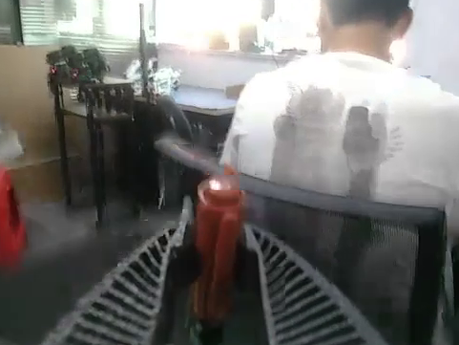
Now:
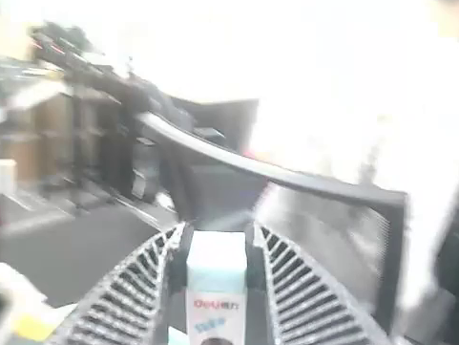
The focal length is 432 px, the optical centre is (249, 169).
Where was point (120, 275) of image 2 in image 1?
on the gripper
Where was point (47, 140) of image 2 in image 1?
[68, 160]
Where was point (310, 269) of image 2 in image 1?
on the gripper
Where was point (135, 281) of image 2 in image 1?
on the gripper
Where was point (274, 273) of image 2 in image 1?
on the gripper
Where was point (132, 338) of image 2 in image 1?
on the gripper
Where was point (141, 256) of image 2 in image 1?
on the gripper
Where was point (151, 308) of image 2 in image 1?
on the gripper
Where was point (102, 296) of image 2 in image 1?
on the gripper
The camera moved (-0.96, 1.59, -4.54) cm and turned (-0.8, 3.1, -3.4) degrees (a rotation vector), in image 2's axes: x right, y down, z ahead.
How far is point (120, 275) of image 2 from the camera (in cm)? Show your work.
Same point in image 1: it moves with the camera, so can't triangulate
Depth by eye ≈ 10.0 cm
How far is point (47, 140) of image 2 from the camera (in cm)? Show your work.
Same point in image 1: (68, 160)
Lens distortion: small
With the camera's turn undone = (68, 160) rotated by (0.8, -3.1, 3.4) degrees = (41, 142)
Shift in x = 41 - 47 = -6 px, too small to triangulate
Depth by eye ≈ 232.5 cm
